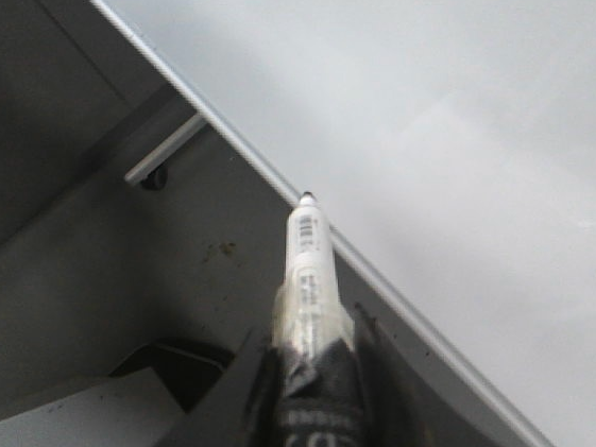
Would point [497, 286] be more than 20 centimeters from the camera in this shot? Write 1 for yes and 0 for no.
1
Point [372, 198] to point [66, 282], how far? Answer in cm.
Approximately 106.2 centimeters.
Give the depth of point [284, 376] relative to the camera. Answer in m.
Approximately 0.090 meters.
